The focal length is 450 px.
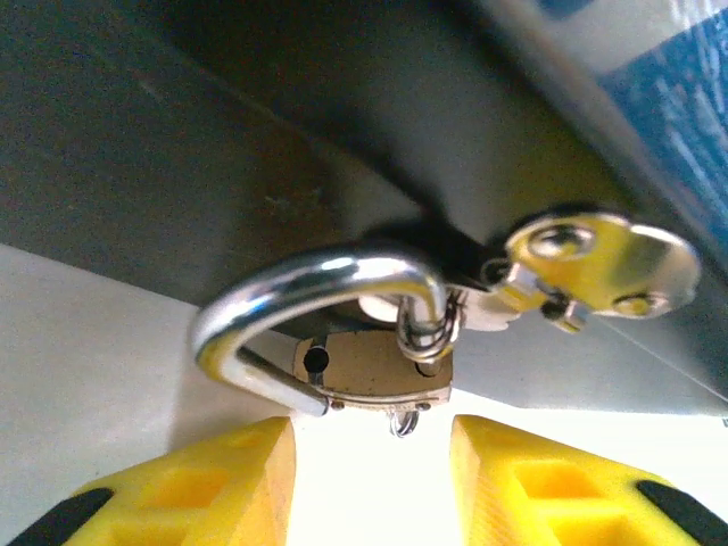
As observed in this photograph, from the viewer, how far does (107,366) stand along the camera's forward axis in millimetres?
82

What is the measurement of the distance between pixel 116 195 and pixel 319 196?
0.094 ft

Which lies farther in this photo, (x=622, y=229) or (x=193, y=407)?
(x=193, y=407)

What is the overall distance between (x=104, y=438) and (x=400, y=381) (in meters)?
0.06

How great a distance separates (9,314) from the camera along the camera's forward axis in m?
0.07

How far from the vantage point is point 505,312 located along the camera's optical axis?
0.233 feet

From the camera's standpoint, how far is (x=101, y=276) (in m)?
0.08

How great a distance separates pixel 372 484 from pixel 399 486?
1.0 cm

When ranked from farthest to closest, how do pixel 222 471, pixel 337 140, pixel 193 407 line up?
pixel 193 407 > pixel 222 471 > pixel 337 140

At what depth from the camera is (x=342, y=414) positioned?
11.5 cm

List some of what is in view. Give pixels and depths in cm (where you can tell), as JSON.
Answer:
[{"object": "padlock", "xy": [375, 370], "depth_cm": 9.6}, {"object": "small ring", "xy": [425, 333]}, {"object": "metal hasp", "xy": [603, 266], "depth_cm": 5.5}]

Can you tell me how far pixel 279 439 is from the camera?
81 mm

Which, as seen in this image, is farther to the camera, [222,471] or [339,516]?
[339,516]

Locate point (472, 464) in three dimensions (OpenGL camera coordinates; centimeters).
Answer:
(1.8, -3.3, -7.6)

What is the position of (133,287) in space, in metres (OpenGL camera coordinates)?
(-0.045, -0.003, -0.088)

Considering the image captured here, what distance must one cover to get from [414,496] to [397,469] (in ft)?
0.03

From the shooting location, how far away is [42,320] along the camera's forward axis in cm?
7.7

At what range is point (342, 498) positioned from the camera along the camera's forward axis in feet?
0.36
